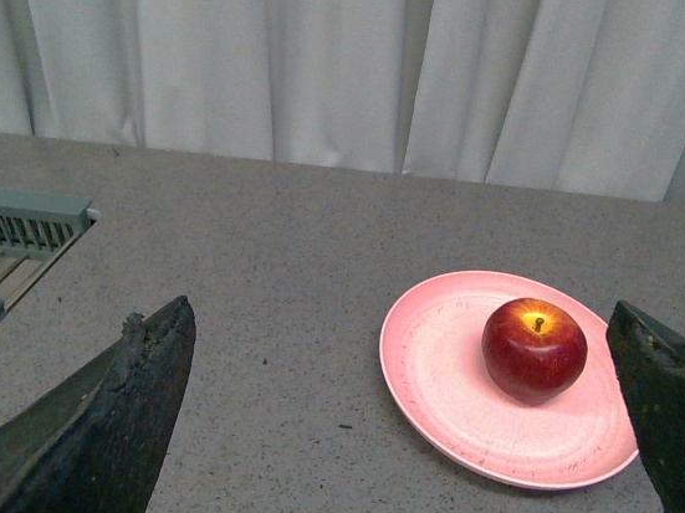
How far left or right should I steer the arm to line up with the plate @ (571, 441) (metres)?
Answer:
right 0.164
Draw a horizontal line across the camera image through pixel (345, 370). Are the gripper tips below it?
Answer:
no
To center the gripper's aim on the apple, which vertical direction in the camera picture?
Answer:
down
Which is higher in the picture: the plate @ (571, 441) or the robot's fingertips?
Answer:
the robot's fingertips
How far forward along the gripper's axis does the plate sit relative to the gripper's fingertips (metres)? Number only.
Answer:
0.172
